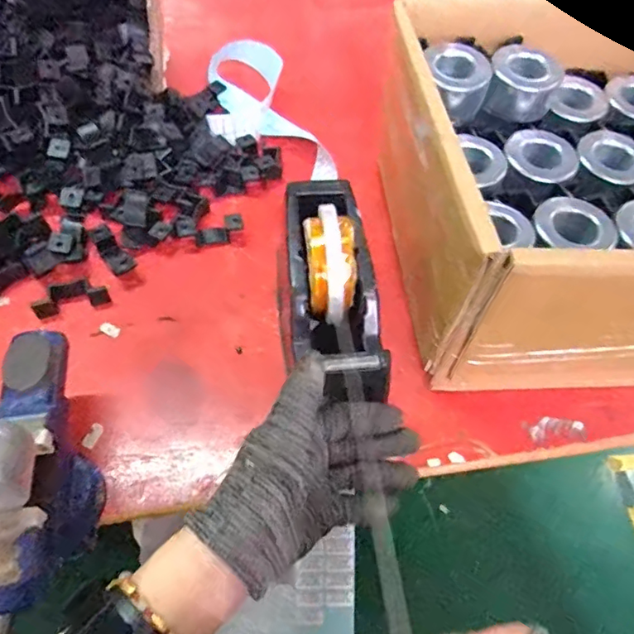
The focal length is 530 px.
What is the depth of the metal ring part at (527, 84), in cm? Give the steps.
Endpoints: (533, 48), (508, 122)
Actual span ≈ 6.9 cm
Span in the image = √((533 − 508)² + (122 − 48)²) = 78 px
Depth = focal length × actual span / span in the image = 530 × 6.9 / 78 = 46.9 cm
